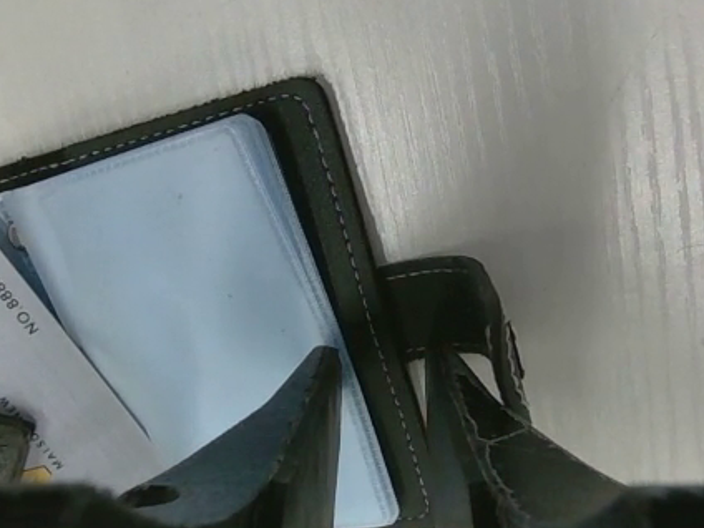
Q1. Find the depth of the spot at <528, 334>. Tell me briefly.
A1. Depth: 0.143 m.

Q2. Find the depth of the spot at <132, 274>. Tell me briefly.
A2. Depth: 0.157 m.

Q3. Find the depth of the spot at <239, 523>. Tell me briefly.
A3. Depth: 0.058 m.

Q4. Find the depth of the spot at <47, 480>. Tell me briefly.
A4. Depth: 0.172 m.

